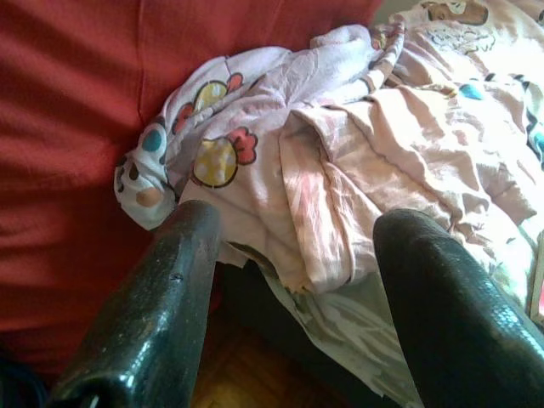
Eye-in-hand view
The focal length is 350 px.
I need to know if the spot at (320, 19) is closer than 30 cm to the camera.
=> No.
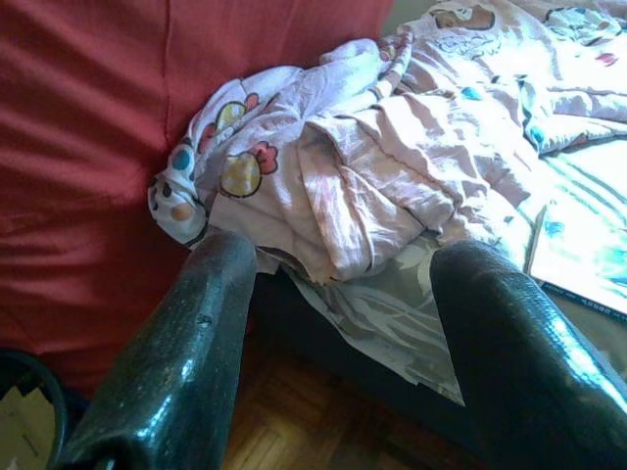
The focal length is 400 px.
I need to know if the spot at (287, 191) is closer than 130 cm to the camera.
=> Yes.
